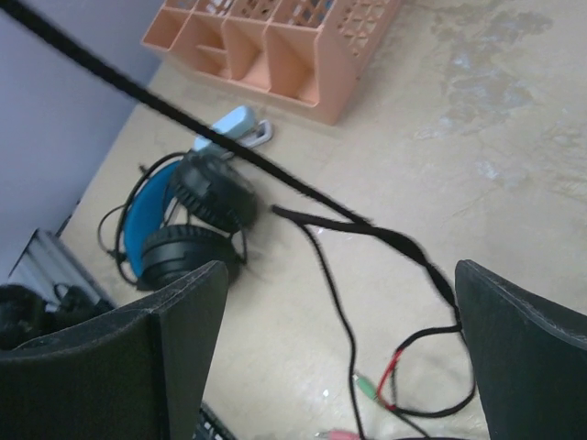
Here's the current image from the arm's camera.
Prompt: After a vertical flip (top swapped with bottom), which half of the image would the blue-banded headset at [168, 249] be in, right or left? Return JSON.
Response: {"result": "left"}

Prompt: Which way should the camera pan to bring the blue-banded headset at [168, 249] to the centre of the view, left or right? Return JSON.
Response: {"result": "left"}

